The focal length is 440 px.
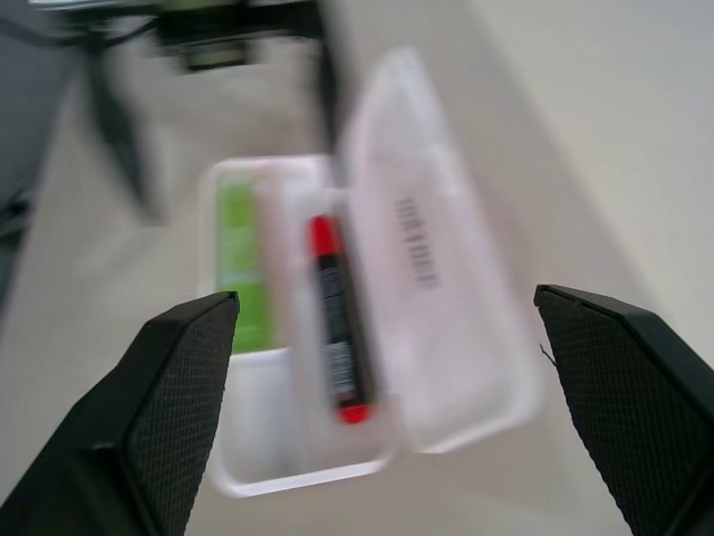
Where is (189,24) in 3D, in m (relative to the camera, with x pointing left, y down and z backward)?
(0.065, -0.097, -0.175)

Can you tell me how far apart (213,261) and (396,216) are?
111 millimetres

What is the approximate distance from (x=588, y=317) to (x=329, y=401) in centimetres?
16.0

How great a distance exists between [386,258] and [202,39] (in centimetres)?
13.5

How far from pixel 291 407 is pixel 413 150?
0.455ft

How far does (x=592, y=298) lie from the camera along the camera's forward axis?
8.4cm

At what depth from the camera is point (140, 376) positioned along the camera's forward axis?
2.46 inches

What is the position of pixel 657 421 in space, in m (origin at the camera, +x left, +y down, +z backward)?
(-0.045, 0.023, -0.064)

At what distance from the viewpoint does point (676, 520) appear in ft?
0.201

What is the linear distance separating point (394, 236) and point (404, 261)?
0.018m

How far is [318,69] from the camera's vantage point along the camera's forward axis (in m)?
0.186

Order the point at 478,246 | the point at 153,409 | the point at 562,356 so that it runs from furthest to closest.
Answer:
the point at 478,246 > the point at 562,356 > the point at 153,409

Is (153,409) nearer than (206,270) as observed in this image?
Yes

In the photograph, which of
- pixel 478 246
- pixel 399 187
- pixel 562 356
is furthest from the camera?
pixel 399 187

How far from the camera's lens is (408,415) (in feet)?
0.708

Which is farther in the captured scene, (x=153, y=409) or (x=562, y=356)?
(x=562, y=356)

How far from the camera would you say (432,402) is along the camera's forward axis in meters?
0.196

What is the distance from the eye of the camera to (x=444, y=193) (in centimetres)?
18.8

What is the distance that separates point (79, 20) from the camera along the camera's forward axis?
154 millimetres

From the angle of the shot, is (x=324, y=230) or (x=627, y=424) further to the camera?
(x=324, y=230)

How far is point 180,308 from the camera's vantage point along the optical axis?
0.082 m

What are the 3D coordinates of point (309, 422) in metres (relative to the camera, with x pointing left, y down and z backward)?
(0.020, 0.076, -0.213)

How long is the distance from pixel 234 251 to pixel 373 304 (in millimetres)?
88
